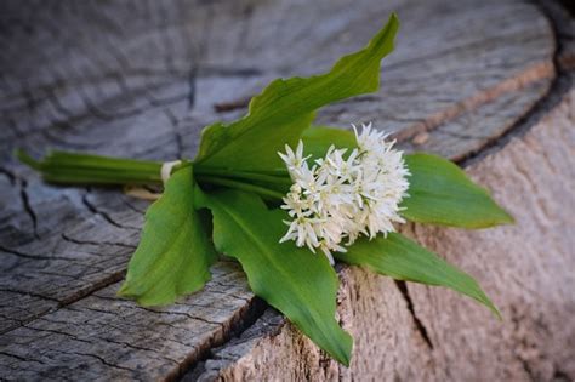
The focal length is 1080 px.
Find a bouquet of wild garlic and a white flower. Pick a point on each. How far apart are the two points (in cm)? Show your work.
Bouquet of wild garlic: at (291, 204), depth ≈ 48.0 cm
White flower: at (345, 193), depth ≈ 47.4 cm
Offset across the image ≈ 2.4 cm
Depth offset = 48.0 - 47.4 = 0.6 cm
Straight-line distance = √(offset across the image² + depth offset²) = √(2.4² + 0.6²) = 2.5 cm
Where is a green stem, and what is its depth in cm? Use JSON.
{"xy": [245, 176], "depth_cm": 51.8}
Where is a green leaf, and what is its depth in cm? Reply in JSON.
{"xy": [292, 109], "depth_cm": 51.7}
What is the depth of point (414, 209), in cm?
53.4
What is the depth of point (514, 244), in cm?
63.8
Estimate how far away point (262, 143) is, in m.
0.525
